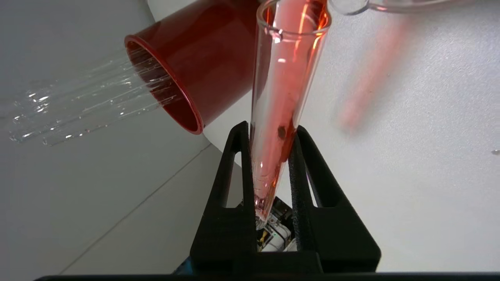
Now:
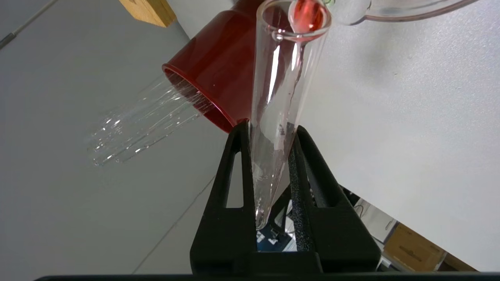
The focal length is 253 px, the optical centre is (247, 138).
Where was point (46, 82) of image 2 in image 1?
out of view
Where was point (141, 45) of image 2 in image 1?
[103, 26]
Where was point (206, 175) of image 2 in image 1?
[154, 184]
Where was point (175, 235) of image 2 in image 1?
[105, 250]
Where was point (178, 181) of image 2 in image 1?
[120, 187]
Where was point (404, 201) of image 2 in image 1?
hidden
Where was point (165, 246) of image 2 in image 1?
[91, 262]
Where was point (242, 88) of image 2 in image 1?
[217, 82]
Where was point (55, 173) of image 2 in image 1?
out of view
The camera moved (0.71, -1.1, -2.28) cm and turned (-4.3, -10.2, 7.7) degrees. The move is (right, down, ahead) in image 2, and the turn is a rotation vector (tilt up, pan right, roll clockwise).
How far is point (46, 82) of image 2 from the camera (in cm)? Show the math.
Match in image 1: out of view, so can't triangulate
Depth ≈ 29.0 cm
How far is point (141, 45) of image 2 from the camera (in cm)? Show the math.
Match in image 1: (103, 26)
Lens distortion: small
With the camera's turn undone = (103, 26) rotated by (4.3, 10.2, -7.7) degrees = (140, 30)
Shift in y = 30 - 45 = -15 px
Pixels from centre = 30 - 138 = -108 px
Depth = (focal length · move down - pixels from centre · move ahead) / shift = (253 · (-1.1) - (-108) · (-2.28)) / (-15) = (-278.3 - 246.24) / (-15) = -524.54 / (-15) = 35.0 cm
